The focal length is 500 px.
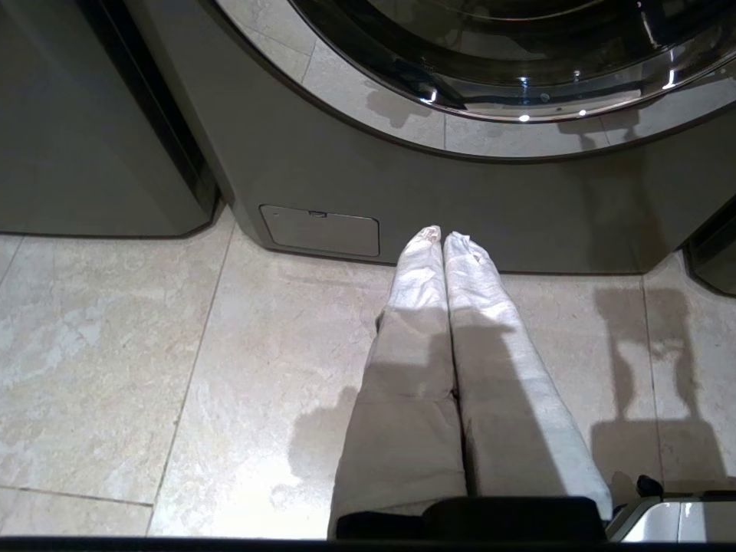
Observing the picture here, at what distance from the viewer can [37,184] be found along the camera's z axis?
68.5cm

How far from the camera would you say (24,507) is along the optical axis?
2.202ft

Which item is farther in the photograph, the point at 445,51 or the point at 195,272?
the point at 195,272

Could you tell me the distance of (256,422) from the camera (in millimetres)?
702

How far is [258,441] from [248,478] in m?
0.047

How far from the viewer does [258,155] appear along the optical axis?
574 millimetres

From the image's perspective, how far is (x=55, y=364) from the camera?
0.749 meters

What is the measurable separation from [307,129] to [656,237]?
1.567ft

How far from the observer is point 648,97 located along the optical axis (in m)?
0.425

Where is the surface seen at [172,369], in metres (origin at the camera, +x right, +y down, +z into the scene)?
(-0.280, 0.134, 0.739)

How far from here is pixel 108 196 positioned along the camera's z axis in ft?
2.307

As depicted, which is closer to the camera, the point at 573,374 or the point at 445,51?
the point at 445,51

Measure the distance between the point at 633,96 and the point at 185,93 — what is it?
42.3 cm

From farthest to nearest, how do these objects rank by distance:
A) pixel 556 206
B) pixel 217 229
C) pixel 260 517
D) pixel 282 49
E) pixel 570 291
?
1. pixel 217 229
2. pixel 570 291
3. pixel 260 517
4. pixel 556 206
5. pixel 282 49

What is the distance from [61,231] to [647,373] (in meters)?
0.902

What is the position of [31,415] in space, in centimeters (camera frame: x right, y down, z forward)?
(-46.7, 19.4, 72.1)

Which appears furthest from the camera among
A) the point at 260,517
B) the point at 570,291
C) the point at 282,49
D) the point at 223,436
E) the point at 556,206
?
the point at 570,291

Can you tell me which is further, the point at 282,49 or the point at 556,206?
the point at 556,206

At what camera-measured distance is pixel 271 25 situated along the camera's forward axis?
1.307ft

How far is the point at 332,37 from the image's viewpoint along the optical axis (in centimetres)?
40.3

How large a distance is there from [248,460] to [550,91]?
0.575m

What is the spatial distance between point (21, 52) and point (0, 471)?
0.538 m

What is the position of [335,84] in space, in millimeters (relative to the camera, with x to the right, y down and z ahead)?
(-28, -168, 447)
